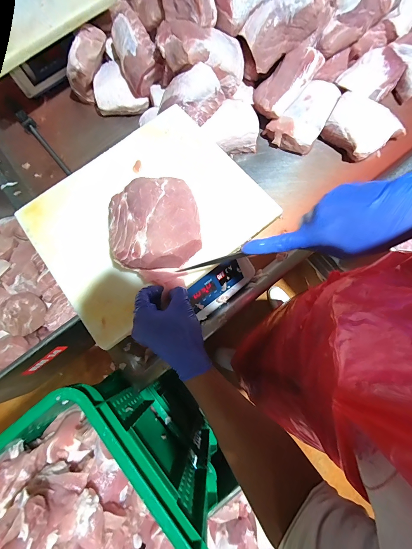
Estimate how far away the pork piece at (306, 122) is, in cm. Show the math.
Edges: (323, 80), (280, 149)
Physical size ~ 20.7 cm
Size in pixels = sqrt((323 - 280)**2 + (149 - 80)**2) = 81 px
Focal length ~ 260 px
Depth = focal length * physical size / size in pixels = 260 * 20.7 / 81 = 66.4 cm
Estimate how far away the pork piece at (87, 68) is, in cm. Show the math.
Edges: (92, 25), (77, 98)
Physical size ~ 19.7 cm
Size in pixels = sqrt((92 - 77)**2 + (98 - 25)**2) = 75 px
Depth = focal length * physical size / size in pixels = 260 * 19.7 / 75 = 68.3 cm
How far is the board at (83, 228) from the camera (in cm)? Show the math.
Edges: (60, 289), (232, 159)
Physical size ~ 37.8 cm
Size in pixels = sqrt((232 - 60)**2 + (289 - 159)**2) = 216 px
Depth = focal length * physical size / size in pixels = 260 * 37.8 / 216 = 45.5 cm
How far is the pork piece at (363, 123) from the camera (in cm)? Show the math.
Edges: (344, 92), (396, 138)
Physical size ~ 17.5 cm
Size in pixels = sqrt((396 - 344)**2 + (138 - 92)**2) = 69 px
Depth = focal length * physical size / size in pixels = 260 * 17.5 / 69 = 65.9 cm
